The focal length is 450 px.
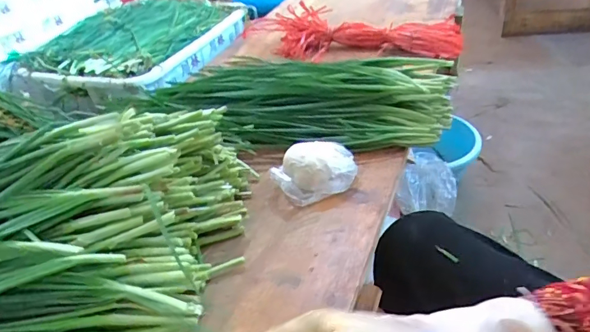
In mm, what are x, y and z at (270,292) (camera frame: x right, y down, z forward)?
(-23, 118, 418)

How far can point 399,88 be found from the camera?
58.5 cm

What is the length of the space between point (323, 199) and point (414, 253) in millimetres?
116

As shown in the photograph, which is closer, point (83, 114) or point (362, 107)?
point (362, 107)

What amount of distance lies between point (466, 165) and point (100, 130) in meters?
0.972

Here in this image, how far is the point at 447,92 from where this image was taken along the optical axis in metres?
0.576

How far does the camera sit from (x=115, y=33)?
1365mm

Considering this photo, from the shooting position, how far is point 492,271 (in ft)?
1.516

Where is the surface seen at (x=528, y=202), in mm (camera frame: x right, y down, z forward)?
(590, 93, 1131)

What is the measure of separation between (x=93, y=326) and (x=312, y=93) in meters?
0.381

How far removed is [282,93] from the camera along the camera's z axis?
621 mm

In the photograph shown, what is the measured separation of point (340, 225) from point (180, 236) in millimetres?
165

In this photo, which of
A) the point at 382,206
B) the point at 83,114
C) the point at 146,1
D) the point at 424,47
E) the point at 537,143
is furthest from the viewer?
the point at 146,1

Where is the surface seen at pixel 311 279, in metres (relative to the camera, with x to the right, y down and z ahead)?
(0.016, 0.107, 0.422)

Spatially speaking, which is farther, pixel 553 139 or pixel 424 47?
pixel 553 139

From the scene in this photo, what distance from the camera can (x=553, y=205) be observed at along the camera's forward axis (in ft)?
3.703

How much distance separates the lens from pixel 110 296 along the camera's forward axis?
1.196ft

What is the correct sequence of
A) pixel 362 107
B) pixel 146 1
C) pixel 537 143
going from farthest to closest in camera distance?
1. pixel 146 1
2. pixel 537 143
3. pixel 362 107

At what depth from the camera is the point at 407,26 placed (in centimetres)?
84.1

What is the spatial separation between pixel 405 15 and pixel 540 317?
2.905 feet

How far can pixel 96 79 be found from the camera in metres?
1.178

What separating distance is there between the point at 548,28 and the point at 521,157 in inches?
39.18
